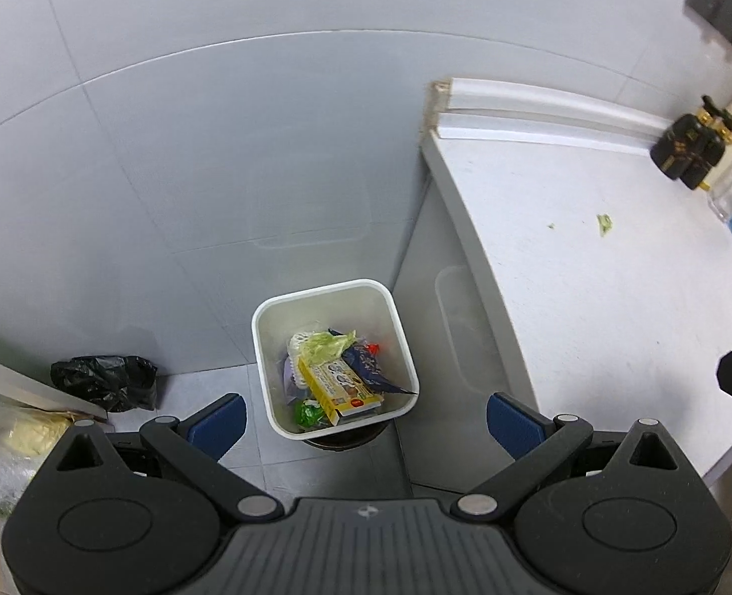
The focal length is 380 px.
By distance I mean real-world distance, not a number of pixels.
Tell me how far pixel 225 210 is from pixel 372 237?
0.21m

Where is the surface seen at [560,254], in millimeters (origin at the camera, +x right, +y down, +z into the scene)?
(169, -38, 286)

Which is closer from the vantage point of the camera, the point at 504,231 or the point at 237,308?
the point at 504,231

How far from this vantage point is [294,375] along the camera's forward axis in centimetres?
54.7

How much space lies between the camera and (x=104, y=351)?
600mm

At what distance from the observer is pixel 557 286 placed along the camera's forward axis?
27.1cm

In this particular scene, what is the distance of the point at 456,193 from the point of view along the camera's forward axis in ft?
1.00

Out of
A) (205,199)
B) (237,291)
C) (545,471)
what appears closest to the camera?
(545,471)

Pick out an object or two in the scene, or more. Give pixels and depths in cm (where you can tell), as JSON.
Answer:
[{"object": "white bin", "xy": [264, 360], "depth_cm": 48.1}, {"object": "yellow box", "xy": [342, 387]}, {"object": "counter", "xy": [594, 320], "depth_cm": 26.4}]

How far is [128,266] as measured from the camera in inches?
15.94

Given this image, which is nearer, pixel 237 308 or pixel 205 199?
pixel 205 199

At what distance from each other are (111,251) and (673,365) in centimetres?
63.2

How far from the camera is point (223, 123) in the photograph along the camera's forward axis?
0.921 feet

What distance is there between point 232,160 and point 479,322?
286 millimetres

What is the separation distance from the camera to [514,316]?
25.6 centimetres

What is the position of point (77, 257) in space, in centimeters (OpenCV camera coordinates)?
(-36.3, -5.2, 35.3)

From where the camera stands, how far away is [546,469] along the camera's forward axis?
0.214 feet

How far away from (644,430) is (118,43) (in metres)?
0.36
